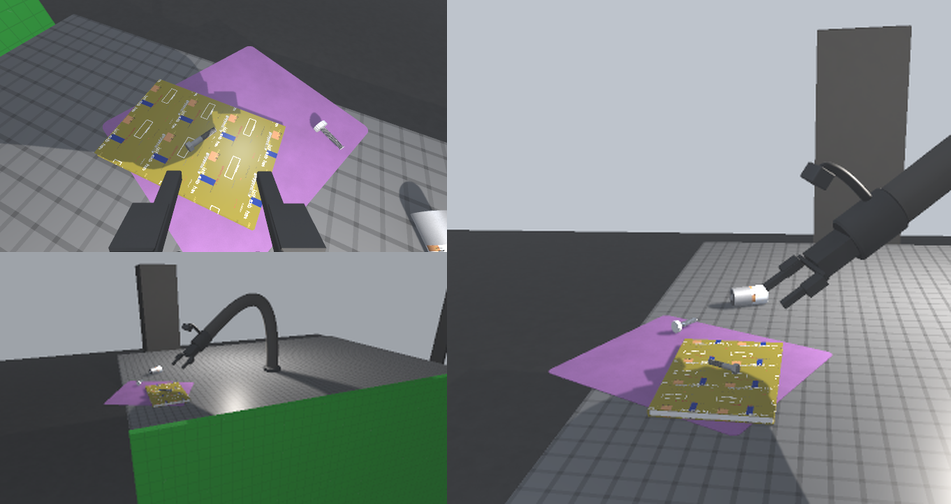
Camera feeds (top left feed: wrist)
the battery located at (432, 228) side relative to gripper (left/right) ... Right
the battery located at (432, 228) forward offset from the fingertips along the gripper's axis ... 0.020 m
